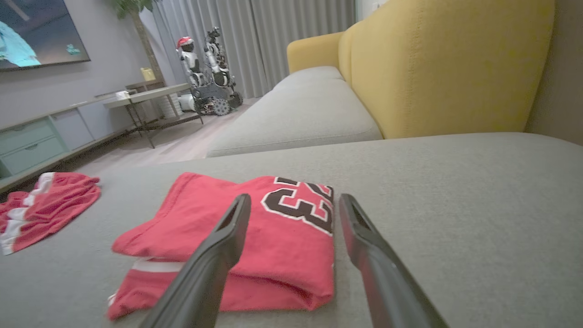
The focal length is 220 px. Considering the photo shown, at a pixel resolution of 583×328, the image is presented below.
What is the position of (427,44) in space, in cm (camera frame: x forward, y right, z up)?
(46.1, 28.6, 29.0)

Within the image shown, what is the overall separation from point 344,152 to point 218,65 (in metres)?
2.858

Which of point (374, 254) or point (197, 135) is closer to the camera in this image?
point (374, 254)

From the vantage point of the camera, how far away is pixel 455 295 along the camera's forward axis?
0.558ft

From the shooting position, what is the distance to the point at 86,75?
2.289 metres

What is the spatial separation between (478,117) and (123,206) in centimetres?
75.2

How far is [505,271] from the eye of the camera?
0.579 ft

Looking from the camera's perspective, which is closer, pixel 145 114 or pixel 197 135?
pixel 197 135

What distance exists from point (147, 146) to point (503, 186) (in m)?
2.502

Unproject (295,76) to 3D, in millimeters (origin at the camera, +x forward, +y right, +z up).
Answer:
(2101, 38, 995)

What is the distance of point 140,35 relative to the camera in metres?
2.860

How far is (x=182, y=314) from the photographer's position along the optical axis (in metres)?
0.057

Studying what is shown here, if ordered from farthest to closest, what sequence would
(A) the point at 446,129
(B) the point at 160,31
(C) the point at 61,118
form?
(B) the point at 160,31, (C) the point at 61,118, (A) the point at 446,129

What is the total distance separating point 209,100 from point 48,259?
2.998m

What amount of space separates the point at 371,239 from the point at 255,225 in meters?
0.139

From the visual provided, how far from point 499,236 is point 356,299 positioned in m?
0.150

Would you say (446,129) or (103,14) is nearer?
(446,129)

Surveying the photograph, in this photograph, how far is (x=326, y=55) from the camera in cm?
252.5

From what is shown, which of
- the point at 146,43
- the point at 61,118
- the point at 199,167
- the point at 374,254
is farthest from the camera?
the point at 146,43

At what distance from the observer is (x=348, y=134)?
63.4 cm

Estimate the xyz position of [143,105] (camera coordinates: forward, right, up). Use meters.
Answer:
(2.711, -1.814, 0.942)

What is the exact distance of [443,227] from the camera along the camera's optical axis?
0.223 m

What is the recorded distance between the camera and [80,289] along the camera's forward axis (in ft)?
0.783
